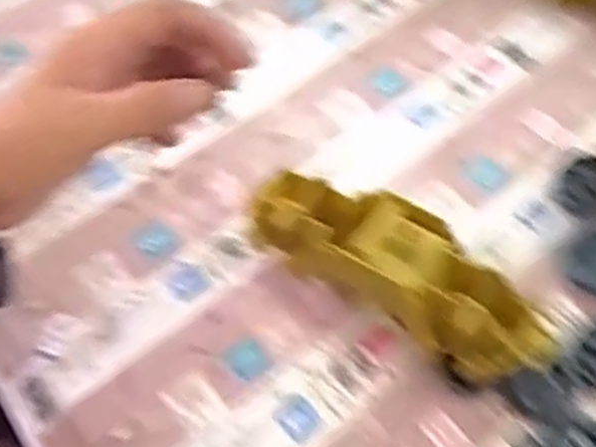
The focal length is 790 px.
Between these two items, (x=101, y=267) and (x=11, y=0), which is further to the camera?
(x=11, y=0)

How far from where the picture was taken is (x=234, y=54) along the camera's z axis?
37.9 centimetres

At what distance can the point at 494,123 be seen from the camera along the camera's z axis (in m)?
0.509

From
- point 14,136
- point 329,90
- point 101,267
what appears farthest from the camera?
point 329,90

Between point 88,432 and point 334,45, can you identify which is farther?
point 334,45

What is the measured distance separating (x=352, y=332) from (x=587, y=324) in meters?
0.133

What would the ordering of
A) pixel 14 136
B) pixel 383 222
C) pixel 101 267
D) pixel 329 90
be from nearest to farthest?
pixel 14 136 < pixel 383 222 < pixel 101 267 < pixel 329 90

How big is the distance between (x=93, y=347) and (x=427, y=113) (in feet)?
0.846

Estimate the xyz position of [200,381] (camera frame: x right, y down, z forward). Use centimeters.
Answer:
(-5.4, 8.7, 44.8)

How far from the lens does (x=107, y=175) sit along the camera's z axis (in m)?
0.511

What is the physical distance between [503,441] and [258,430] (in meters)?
0.131

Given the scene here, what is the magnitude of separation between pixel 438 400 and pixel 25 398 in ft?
0.762

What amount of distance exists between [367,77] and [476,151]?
9.6 centimetres

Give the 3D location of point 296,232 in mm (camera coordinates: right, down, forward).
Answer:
(0, 5, 427)

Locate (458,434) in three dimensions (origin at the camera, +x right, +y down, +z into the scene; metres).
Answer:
(0.087, 0.114, 0.431)

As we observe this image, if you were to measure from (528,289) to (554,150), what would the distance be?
9.9 centimetres

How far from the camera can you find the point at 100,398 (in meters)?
0.450

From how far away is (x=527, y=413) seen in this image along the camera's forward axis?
432 millimetres

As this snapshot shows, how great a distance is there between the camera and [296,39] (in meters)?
0.562

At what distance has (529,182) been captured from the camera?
487mm

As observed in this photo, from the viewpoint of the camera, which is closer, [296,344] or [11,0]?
[296,344]

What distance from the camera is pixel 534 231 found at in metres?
0.475

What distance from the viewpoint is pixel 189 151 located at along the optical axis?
0.518 metres
